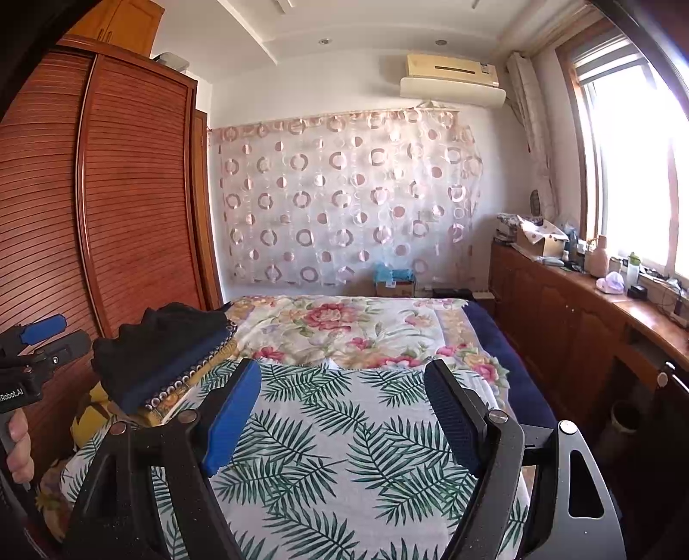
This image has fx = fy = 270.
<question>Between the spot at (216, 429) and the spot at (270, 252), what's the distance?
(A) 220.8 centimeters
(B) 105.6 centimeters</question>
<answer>(A)</answer>
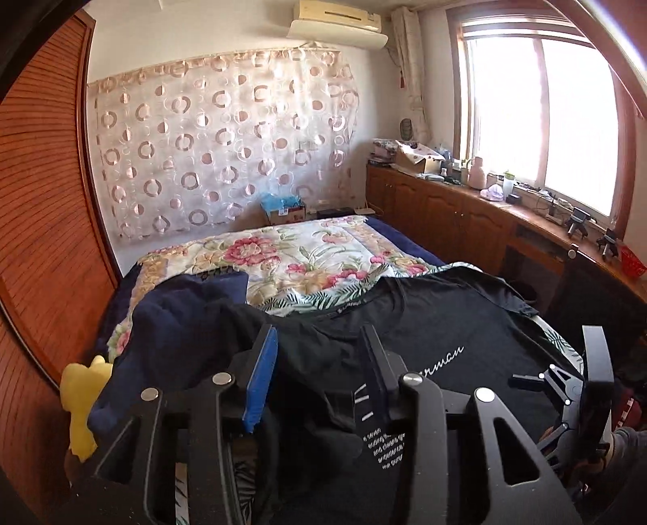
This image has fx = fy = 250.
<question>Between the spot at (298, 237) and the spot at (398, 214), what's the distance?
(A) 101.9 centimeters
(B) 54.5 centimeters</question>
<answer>(A)</answer>
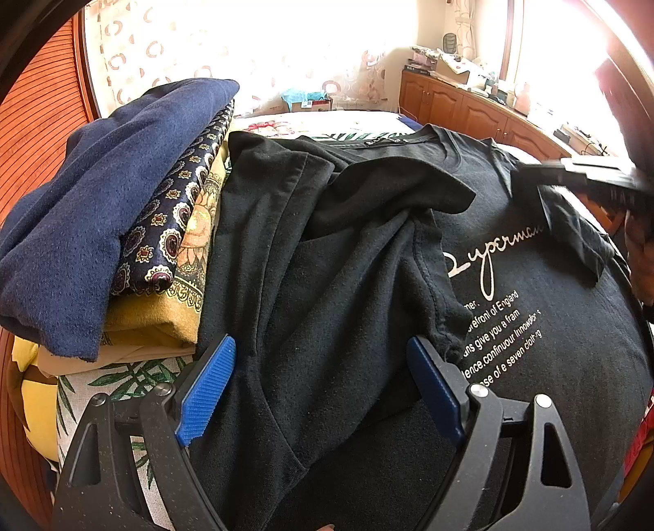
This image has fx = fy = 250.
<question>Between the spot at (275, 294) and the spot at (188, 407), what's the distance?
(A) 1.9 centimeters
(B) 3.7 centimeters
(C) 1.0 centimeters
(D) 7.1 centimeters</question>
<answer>(D)</answer>
